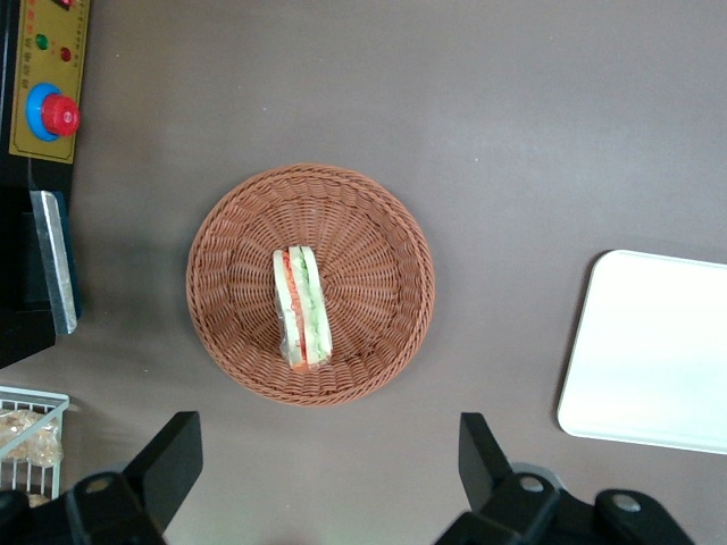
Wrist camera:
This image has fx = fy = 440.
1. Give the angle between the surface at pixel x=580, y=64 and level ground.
0 deg
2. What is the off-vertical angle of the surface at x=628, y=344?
89 deg
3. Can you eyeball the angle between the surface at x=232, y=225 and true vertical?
35 deg
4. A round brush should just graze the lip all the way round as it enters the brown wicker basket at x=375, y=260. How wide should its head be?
0.273 meters
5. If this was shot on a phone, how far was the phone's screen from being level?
10 deg
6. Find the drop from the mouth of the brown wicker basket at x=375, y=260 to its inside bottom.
0.042 meters
